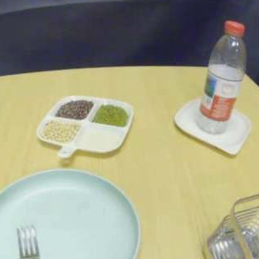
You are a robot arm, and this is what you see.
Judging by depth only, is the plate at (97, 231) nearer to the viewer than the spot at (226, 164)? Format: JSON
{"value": true}

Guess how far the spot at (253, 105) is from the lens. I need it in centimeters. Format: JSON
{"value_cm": 58.8}

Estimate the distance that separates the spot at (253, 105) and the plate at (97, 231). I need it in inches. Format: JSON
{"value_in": 19.1}

